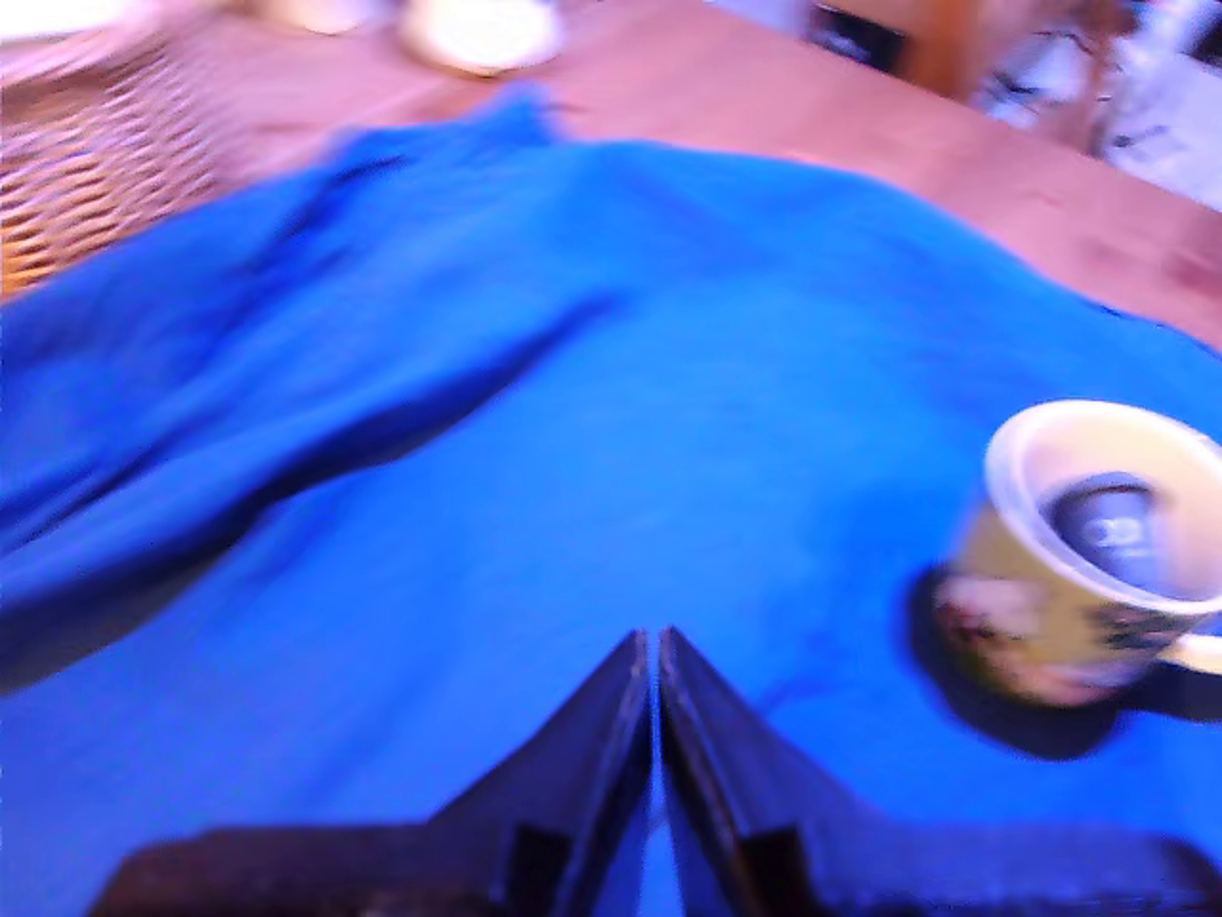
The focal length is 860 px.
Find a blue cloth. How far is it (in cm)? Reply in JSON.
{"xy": [482, 396], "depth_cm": 36.9}
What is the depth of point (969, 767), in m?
0.289
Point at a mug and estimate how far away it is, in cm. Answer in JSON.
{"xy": [1041, 621], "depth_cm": 27.2}
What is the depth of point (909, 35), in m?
0.690
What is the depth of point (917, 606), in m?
0.327
